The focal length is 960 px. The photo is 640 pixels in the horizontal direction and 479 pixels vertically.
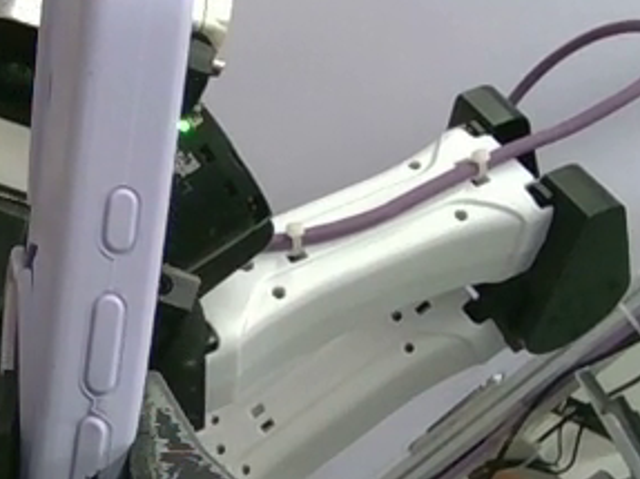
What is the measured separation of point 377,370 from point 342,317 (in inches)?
3.68

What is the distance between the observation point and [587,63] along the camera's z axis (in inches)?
31.92

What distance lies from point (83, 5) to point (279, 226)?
32.6cm

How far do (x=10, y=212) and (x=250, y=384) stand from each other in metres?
0.208

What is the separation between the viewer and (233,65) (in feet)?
2.501

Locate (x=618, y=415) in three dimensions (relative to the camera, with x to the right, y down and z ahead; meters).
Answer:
(0.233, 0.142, 0.836)

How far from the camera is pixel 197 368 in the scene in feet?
1.240

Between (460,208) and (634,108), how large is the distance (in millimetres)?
429

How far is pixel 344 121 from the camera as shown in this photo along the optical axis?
792 millimetres

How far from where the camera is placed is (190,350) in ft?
1.218

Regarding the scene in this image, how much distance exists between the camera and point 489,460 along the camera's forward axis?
90.6 cm

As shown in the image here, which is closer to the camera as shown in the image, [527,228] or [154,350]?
[154,350]

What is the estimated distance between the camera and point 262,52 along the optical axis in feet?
2.502

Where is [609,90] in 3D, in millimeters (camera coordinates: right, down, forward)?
(223, -119, 820)

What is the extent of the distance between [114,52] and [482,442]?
840 millimetres

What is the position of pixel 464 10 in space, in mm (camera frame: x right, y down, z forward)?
(107, -179, 779)

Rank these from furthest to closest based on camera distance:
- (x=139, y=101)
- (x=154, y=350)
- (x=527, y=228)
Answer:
1. (x=527, y=228)
2. (x=154, y=350)
3. (x=139, y=101)

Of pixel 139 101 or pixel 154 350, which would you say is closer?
pixel 139 101

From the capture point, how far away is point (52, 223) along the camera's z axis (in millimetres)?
101

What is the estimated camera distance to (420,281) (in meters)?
0.450

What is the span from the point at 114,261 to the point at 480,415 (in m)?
0.819

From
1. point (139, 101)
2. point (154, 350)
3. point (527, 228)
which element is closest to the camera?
point (139, 101)
